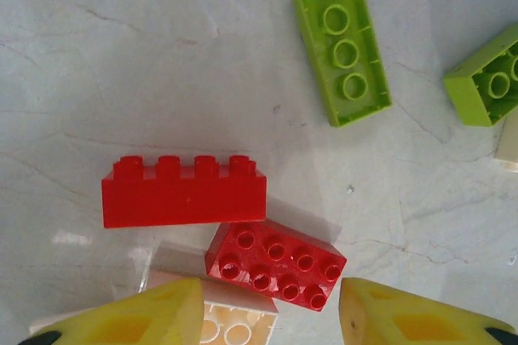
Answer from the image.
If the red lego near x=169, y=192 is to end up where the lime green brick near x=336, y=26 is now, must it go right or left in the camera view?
right
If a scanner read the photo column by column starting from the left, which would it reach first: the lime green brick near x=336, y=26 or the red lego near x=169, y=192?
the red lego
